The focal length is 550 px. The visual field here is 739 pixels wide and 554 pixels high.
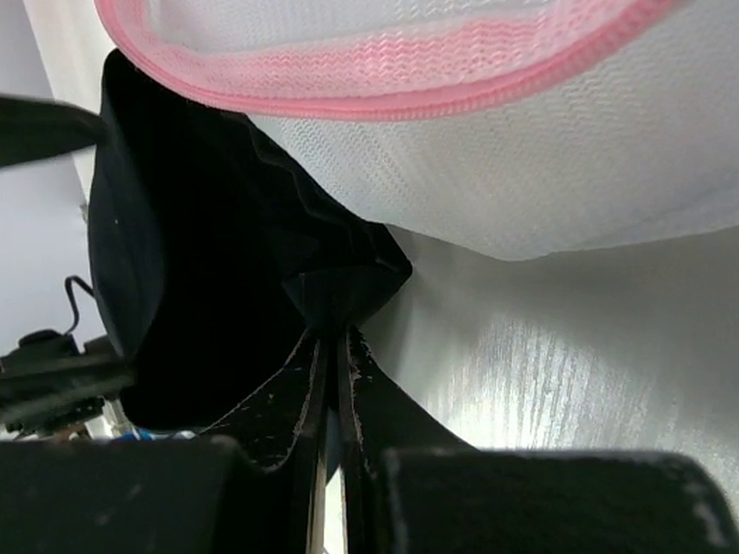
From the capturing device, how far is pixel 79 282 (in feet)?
2.54

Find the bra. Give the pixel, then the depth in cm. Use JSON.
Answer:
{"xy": [211, 271], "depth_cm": 17.0}

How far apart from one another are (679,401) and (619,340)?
14mm

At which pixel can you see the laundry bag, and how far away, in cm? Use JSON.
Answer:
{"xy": [462, 3], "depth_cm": 6.5}

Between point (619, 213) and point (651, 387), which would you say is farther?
point (651, 387)

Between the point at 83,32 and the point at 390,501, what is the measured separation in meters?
0.45

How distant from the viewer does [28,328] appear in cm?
77.7

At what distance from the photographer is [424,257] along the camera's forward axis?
0.482 ft

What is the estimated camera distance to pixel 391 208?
3.98 inches

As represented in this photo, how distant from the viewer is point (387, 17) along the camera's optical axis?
75 mm

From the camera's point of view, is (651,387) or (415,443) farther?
(651,387)

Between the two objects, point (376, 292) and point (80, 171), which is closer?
point (376, 292)

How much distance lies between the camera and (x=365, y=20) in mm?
78

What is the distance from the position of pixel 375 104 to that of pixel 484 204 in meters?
0.02

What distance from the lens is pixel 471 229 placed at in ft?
0.30

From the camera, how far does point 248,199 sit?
167mm

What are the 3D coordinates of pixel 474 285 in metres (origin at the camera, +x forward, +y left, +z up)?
(0.135, -0.025, -0.002)

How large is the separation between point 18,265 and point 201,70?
772 millimetres

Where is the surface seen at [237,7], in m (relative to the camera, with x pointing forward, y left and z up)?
(0.101, 0.025, 0.051)
